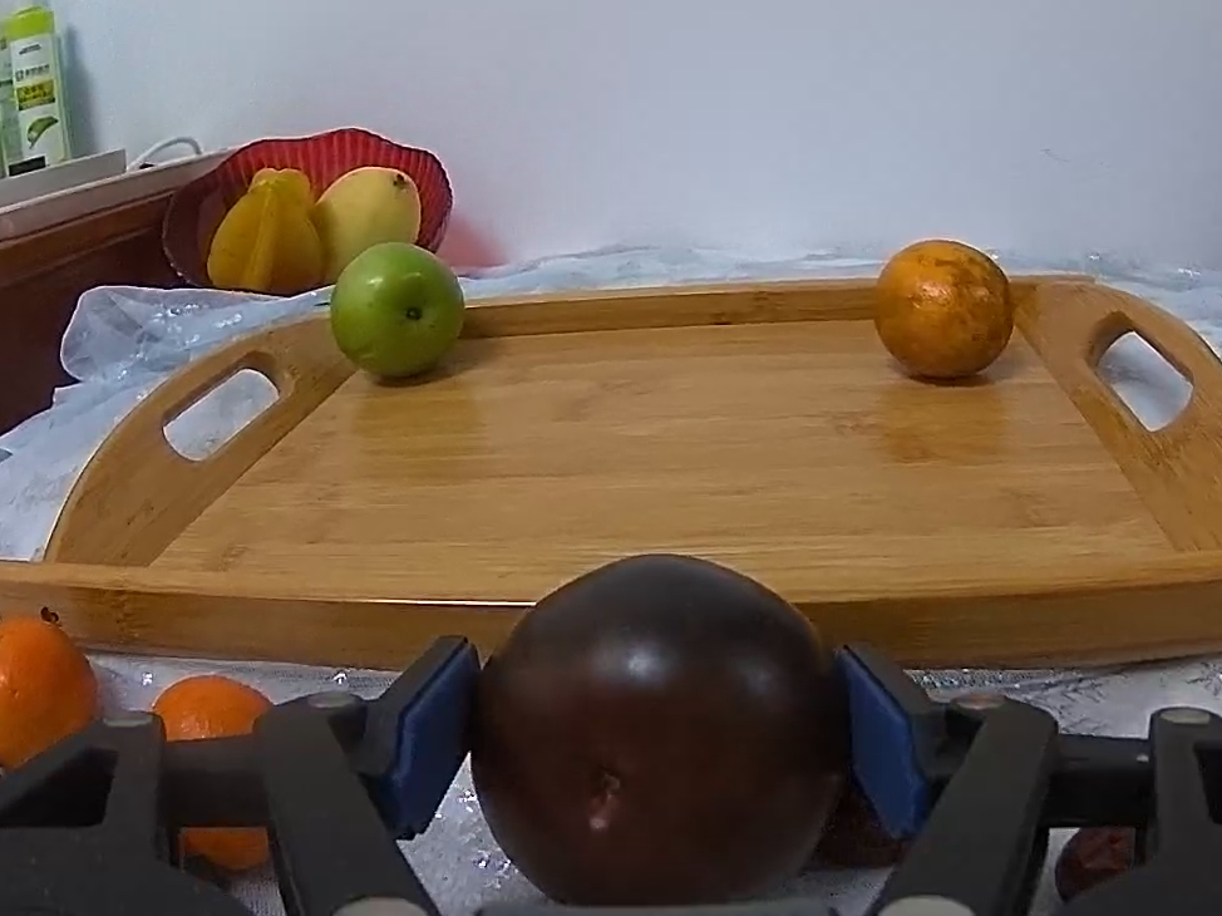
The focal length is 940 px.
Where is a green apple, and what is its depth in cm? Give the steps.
Location: (400, 310)
Opposite edges: (353, 361), (438, 259)
Apparent size = sqrt((438 - 353)^2 + (361 - 259)^2) = 133 px
Physical size ≈ 5.6 cm
Depth = focal length * physical size / apparent size = 940 * 5.6 / 133 = 39.6 cm
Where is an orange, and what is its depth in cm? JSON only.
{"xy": [944, 316], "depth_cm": 31.7}
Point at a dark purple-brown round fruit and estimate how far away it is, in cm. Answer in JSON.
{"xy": [658, 718], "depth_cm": 11.1}
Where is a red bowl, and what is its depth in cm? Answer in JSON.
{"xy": [191, 220], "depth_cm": 62.7}
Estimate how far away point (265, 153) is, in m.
0.709
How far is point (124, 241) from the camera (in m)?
0.590
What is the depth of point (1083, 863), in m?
0.122
